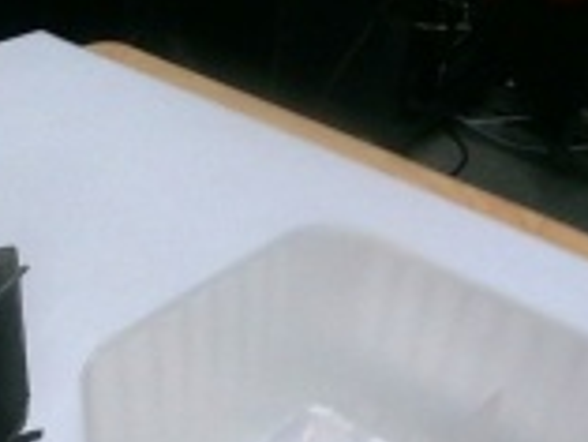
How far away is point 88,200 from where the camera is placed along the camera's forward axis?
0.492 m

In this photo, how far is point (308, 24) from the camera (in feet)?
5.807

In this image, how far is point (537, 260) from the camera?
1.578ft

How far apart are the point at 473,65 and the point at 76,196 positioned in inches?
72.78

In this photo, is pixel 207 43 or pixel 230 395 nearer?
pixel 230 395

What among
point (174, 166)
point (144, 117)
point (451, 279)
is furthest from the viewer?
point (144, 117)

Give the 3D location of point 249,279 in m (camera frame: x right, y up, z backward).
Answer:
(-0.017, -0.021, -0.293)

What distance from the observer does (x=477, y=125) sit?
2194mm

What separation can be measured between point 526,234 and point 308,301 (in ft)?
0.748

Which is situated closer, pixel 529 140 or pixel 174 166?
pixel 174 166

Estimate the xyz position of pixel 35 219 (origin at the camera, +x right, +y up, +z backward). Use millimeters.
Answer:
(-151, 1, -468)

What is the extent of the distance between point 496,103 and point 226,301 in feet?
7.021

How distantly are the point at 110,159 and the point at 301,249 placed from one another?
0.264 metres

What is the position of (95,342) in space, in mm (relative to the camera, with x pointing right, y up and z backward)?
(-95, -58, -383)

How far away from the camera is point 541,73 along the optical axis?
7.398 feet

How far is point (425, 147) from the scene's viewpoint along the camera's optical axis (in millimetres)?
2051

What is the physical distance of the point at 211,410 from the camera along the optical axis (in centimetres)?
29.9

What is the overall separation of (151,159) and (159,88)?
0.117m

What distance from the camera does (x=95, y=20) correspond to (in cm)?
151.6

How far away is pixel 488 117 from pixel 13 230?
6.365 ft

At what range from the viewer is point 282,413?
1.122 ft

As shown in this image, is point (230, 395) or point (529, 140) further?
point (529, 140)

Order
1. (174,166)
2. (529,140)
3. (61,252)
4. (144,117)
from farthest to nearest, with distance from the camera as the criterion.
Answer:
(529,140) > (144,117) > (174,166) > (61,252)
